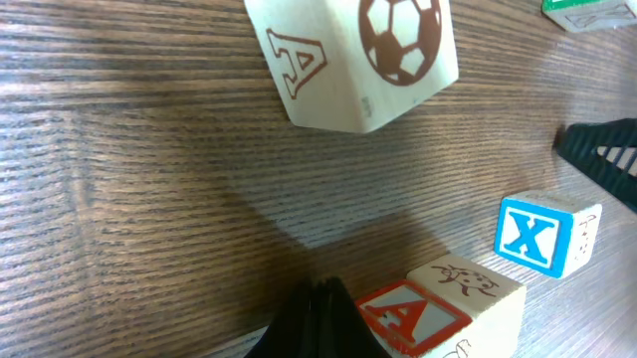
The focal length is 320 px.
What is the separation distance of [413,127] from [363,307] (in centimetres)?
6.3

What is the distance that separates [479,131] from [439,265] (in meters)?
0.057

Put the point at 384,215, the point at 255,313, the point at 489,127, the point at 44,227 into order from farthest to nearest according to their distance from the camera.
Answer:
1. the point at 489,127
2. the point at 384,215
3. the point at 255,313
4. the point at 44,227

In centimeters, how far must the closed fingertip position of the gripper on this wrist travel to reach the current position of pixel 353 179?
3.6

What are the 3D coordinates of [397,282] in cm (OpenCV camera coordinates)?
(2.9, 3.8, 12.0)

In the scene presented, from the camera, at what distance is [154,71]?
65 mm

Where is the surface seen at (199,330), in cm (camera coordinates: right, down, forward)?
(-3.1, 3.9, 8.3)

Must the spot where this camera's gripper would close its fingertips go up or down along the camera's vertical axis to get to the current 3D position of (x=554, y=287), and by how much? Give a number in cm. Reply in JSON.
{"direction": "down", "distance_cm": 4.2}

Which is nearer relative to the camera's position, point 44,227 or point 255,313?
point 44,227

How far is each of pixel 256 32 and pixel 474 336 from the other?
10.7 centimetres

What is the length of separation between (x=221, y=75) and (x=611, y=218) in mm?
330

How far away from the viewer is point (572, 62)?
0.165 meters

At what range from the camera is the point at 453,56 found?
6.7cm

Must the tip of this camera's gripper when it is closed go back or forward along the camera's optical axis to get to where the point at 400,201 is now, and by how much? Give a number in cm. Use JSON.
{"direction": "forward", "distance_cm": 1.9}

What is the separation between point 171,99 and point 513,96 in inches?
5.46

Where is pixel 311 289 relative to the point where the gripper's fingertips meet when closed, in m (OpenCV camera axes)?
(-0.001, -0.002, -0.002)

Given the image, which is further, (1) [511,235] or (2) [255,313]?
(1) [511,235]

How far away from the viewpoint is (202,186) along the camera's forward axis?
75 mm

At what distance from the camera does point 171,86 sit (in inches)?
2.66

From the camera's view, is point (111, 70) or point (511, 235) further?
point (511, 235)

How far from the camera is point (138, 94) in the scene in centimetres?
6.5

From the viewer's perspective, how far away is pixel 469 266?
4.99 inches

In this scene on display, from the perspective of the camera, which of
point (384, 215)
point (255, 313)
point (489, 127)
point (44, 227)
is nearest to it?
point (44, 227)

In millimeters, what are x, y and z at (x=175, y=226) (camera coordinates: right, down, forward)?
(-33, 11, 74)

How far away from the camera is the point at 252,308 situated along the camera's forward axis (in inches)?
3.54

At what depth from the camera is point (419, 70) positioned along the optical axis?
0.206 ft
